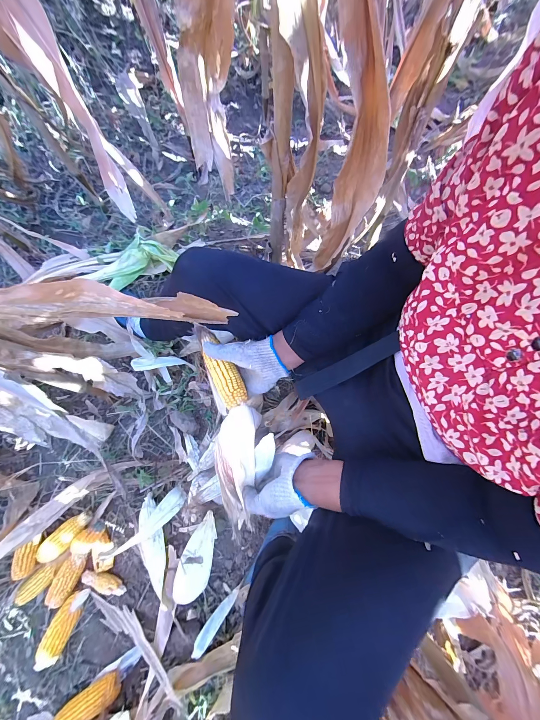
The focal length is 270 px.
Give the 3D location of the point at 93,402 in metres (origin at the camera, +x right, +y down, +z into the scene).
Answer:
(-0.527, 0.127, 0.812)

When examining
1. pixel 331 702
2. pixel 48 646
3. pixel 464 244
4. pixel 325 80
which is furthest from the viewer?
pixel 48 646

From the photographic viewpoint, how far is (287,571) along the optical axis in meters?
0.323

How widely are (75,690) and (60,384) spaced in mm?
708

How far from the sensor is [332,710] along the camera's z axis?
9.40 inches

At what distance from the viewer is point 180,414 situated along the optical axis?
0.695 metres

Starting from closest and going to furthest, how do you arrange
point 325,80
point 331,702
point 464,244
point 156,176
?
1. point 464,244
2. point 331,702
3. point 325,80
4. point 156,176

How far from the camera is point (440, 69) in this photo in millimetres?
437

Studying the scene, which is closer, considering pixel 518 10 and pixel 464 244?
pixel 464 244

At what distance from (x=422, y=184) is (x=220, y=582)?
1.258m

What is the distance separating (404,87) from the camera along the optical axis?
0.450m

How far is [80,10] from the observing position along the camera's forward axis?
39.46 inches

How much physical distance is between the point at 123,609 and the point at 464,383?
33.71 inches

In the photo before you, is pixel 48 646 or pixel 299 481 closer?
pixel 299 481

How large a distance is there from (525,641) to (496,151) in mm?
827

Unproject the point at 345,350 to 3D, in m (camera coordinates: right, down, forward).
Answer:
(0.114, -0.015, 0.410)

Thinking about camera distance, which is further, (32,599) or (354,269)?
(32,599)

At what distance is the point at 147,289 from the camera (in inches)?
31.02

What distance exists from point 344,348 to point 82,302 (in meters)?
0.329

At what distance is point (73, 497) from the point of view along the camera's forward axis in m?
0.614

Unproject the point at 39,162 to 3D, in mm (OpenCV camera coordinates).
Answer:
(-729, -623, 857)

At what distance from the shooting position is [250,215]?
854mm

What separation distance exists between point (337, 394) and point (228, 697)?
0.731m
